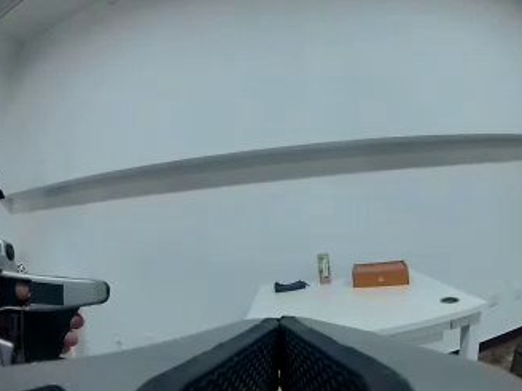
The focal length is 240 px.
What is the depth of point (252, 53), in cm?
130.1
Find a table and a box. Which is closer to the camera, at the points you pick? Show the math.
Table: at (365, 307), depth ≈ 77.6 cm
Box: at (381, 272), depth ≈ 97.5 cm
Depths: 77.6 < 97.5
Answer: table
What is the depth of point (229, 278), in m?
1.346
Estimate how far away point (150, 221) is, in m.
1.399
